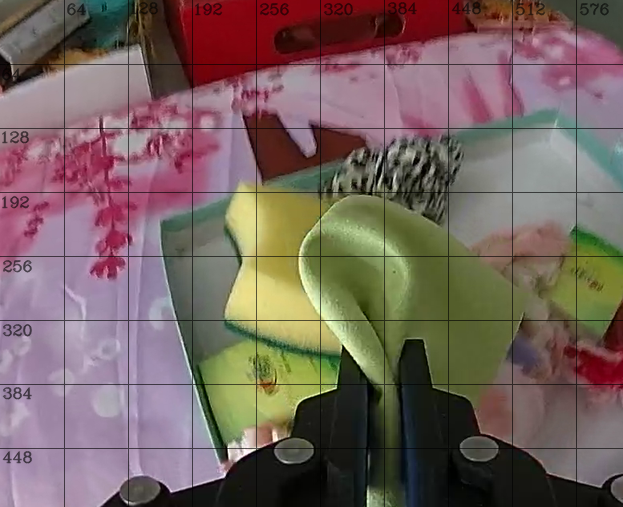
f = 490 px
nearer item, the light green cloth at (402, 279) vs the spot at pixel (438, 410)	The spot at pixel (438, 410)
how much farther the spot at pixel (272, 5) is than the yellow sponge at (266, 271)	27 cm
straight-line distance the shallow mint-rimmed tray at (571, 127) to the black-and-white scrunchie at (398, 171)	16 cm
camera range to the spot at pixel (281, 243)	20 cm
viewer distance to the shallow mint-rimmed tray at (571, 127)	32 cm
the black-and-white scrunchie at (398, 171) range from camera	25 cm
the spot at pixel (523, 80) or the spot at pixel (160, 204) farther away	The spot at pixel (523, 80)
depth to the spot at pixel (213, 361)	22 cm
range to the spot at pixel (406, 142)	26 cm
